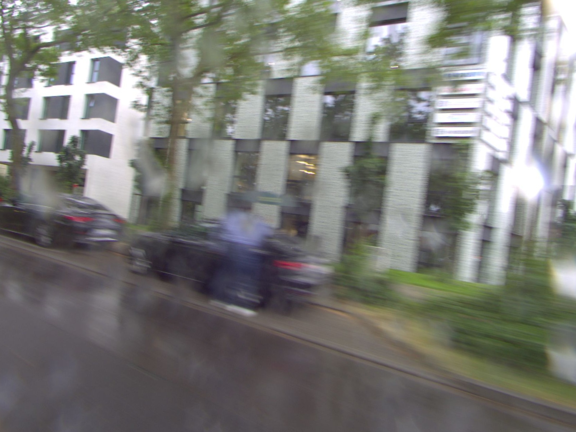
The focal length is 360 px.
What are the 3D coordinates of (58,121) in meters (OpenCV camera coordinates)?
(-21.09, -8.34, 32.93)

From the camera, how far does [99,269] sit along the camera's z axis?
7.57 metres

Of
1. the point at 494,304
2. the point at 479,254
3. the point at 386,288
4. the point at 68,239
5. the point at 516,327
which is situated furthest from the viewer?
the point at 479,254

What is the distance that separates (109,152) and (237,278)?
29704mm

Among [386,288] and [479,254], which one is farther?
[479,254]

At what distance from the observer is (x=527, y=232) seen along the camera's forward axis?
597 centimetres

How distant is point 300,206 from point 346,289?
13.4m

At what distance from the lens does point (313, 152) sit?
2091cm

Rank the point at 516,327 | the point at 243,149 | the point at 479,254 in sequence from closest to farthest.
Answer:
the point at 516,327, the point at 479,254, the point at 243,149

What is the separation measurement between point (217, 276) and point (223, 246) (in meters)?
0.51

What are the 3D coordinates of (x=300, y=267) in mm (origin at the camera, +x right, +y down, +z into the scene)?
(211, 831, 5911)

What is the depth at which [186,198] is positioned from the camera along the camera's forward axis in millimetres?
25109

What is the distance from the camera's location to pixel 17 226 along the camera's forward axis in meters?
10.1

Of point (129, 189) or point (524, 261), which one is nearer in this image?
point (524, 261)

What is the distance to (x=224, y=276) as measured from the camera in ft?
18.8

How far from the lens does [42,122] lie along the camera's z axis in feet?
112

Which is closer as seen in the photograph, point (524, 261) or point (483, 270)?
point (524, 261)

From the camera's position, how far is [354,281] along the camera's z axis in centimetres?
761

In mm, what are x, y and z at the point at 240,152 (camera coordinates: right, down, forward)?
(-3139, -4040, 23617)

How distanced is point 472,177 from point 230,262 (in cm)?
1506

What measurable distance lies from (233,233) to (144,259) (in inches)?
114

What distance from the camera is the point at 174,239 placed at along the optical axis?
276 inches

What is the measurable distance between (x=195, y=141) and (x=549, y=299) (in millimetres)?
23164
